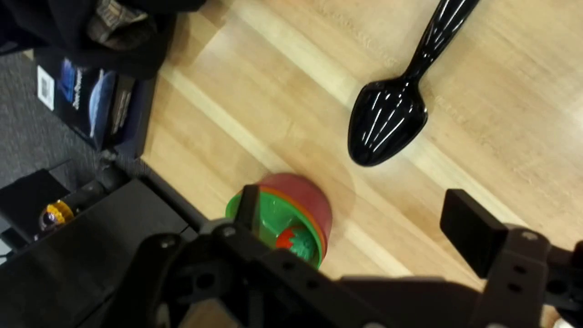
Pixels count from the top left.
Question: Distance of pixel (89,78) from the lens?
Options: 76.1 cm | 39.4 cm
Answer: 39.4 cm

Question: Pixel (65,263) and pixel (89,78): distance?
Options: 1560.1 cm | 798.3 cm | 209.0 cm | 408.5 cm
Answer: 209.0 cm

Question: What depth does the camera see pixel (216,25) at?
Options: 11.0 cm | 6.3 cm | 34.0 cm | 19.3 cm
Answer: 34.0 cm

